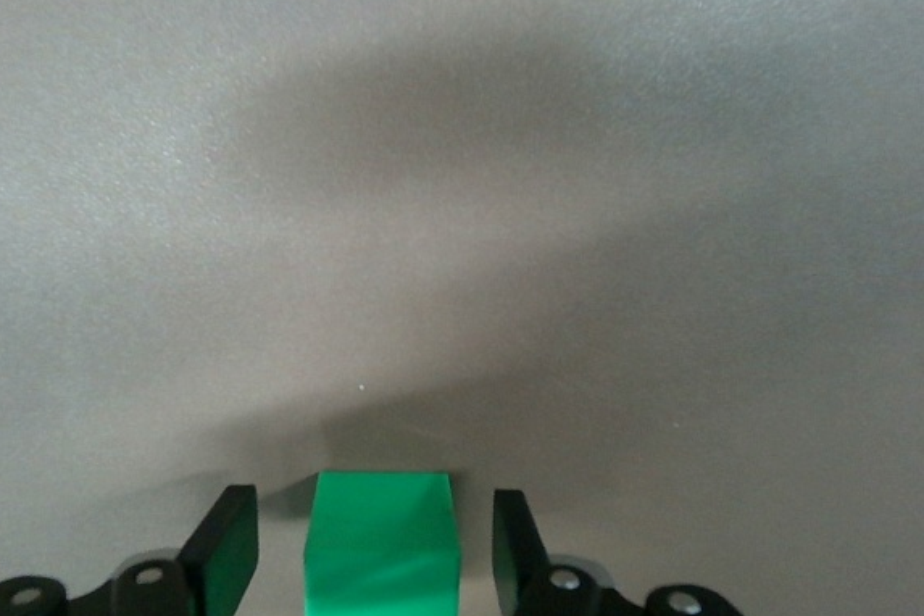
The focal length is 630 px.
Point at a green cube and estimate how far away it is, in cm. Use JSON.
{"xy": [379, 576], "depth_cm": 12.9}
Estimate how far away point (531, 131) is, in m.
0.140
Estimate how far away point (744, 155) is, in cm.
14.1
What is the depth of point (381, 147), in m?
0.141
